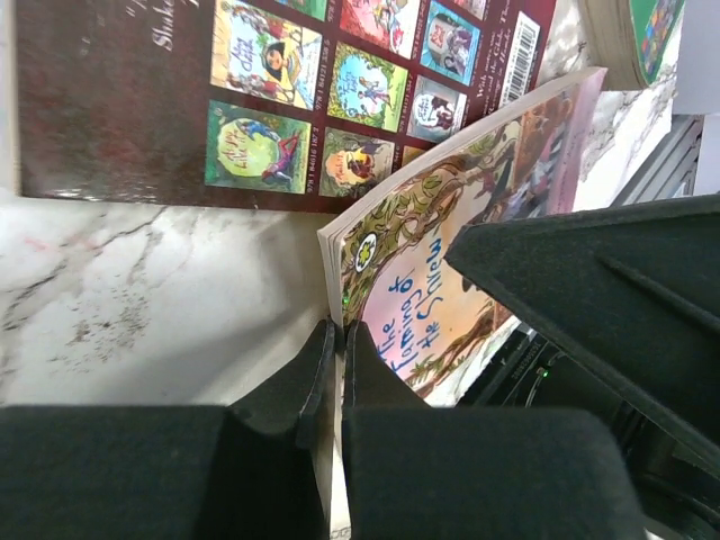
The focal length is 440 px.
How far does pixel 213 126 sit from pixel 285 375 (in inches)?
2.49

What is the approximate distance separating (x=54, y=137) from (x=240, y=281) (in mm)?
63

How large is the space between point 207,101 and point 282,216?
0.144 feet

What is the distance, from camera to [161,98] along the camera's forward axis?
0.099 m

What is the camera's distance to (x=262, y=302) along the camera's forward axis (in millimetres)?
147

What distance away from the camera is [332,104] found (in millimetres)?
131

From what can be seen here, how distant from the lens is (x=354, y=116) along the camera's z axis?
13.8cm

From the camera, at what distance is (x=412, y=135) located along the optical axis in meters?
0.158

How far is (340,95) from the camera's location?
132 millimetres

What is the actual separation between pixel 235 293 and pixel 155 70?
66mm

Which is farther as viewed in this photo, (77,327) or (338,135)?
(338,135)

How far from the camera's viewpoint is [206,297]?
0.132m

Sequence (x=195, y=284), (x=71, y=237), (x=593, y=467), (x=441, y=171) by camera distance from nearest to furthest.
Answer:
(x=593, y=467)
(x=71, y=237)
(x=195, y=284)
(x=441, y=171)

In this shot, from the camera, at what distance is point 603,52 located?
24.1 centimetres

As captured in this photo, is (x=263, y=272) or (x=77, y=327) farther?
(x=263, y=272)

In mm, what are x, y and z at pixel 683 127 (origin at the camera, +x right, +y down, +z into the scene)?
(303, -140, 412)

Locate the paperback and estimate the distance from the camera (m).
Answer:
(450, 293), 0.196 m

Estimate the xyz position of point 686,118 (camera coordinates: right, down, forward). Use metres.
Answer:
(0.306, -0.148, 0.412)
